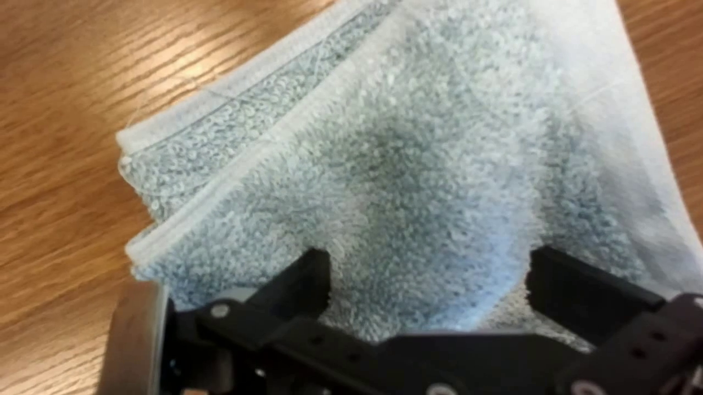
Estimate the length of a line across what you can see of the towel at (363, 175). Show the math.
Physical size ~ 19.5 cm
Edges: (122, 175), (673, 175)
Apparent size = 673 - 122 = 551 px
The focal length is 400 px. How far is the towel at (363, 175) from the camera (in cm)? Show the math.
Distance = focal length * physical size / apparent size = 400 * 19.5 / 551 = 14.2 cm
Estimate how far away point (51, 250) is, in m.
0.156
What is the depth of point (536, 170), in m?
0.144
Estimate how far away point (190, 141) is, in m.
0.146
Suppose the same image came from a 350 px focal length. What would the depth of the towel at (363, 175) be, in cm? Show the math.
Distance = focal length * physical size / apparent size = 350 * 19.5 / 551 = 12.4 cm
